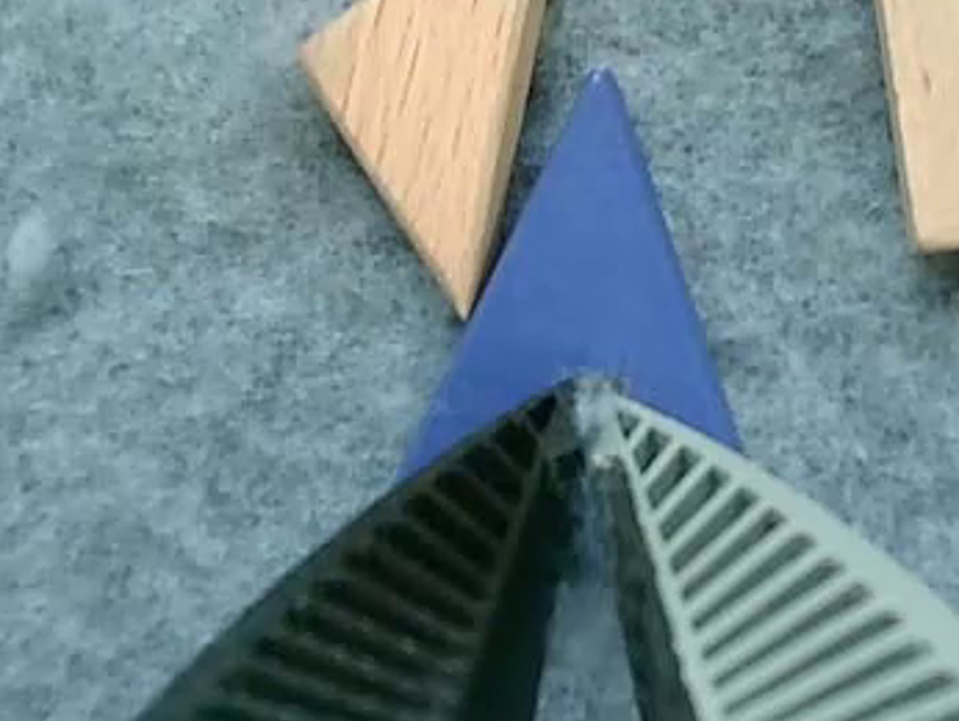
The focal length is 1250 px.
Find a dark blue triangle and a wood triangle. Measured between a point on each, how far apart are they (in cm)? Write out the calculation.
Dark blue triangle: pixel (586, 275), depth ~ 13.0 cm
Wood triangle: pixel (450, 81), depth ~ 13.1 cm
Gap across the image ~ 2.5 cm
Depth gap = 13.1 - 13.0 = 0.1 cm
Total distance = sqrt(gap across the image**2 + depth gap**2) = sqrt(2.5**2 + 0.1**2) = 2.5 cm
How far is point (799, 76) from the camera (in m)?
0.135
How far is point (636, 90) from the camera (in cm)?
13.8
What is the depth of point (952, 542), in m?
0.130
